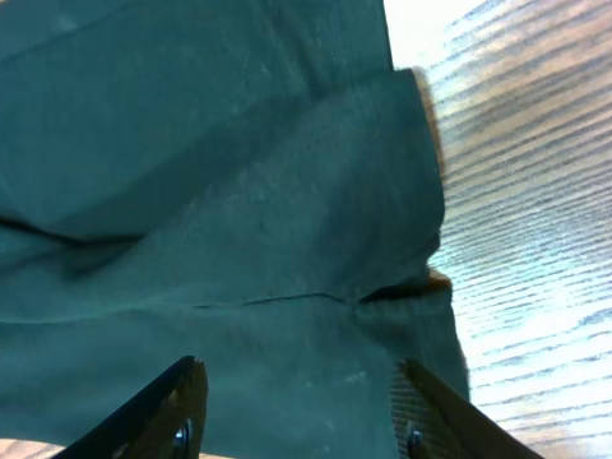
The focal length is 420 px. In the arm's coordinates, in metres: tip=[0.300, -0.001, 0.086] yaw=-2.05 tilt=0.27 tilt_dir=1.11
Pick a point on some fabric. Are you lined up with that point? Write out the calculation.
Fabric: pixel (168, 191)
Spot straight below the gripper: (356, 223)
Gap right in the image ≈ -0.093 m
Gap up in the image ≈ 0.003 m
Image right, in the arm's axes = (cos(yaw), sin(yaw)) = (cos(-2.05), sin(-2.05)) = (-0.461, -0.887)
Image up, in the arm's axes = (-sin(yaw), cos(yaw)) = (0.887, -0.461)
Move = gap right * image right + gap up * image up = -0.093 * (-0.461, -0.887) + 0.003 * (0.887, -0.461) = (0.046, 0.081) m
Goal = tip + move = (0.300, -0.001) + (0.046, 0.081) = (0.346, 0.080) m
Distance to move = sqrt(0.046^2 + 0.081^2) = 0.093 m
Lined up (within 0.02 m)? 0.093 >= 0.02, so no
